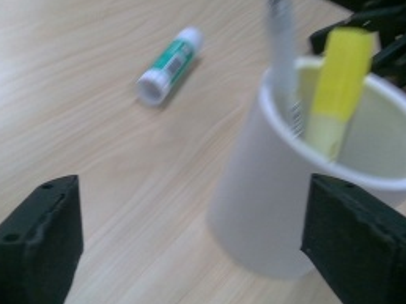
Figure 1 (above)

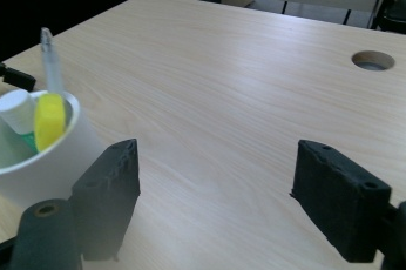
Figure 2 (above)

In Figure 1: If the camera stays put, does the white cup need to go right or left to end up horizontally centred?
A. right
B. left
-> B. left
